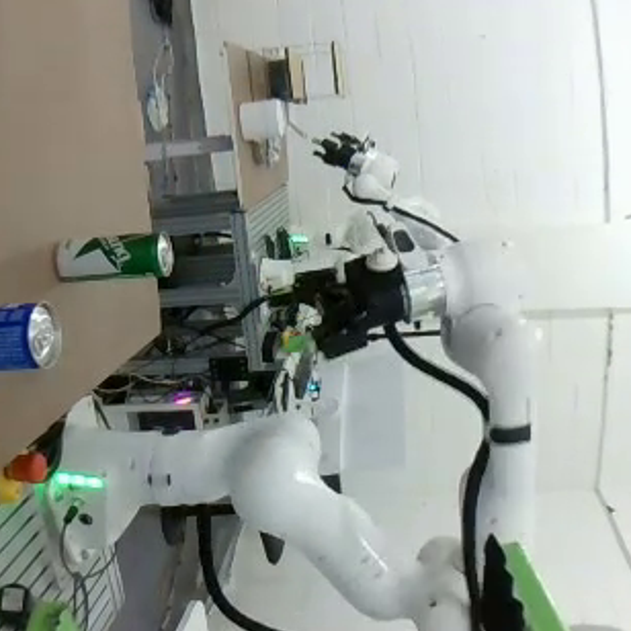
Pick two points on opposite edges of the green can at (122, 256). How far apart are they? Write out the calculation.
Actual size: about 13.9 cm
Opposite edges: (56, 258), (172, 255)
Size in the image = sqrt((172 - 56)^2 + (258 - 255)^2) = 116 px
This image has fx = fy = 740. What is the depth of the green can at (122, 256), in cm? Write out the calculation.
Depth = focal length * actual size / size in the image = 740 * 13.9 / 116 = 88.7 cm
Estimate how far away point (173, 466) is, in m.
1.06
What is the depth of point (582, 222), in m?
3.95
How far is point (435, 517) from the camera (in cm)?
441.8
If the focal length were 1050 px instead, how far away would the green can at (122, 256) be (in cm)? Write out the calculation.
Depth = focal length * actual size / size in the image = 1050 * 13.9 / 116 = 125.8 cm
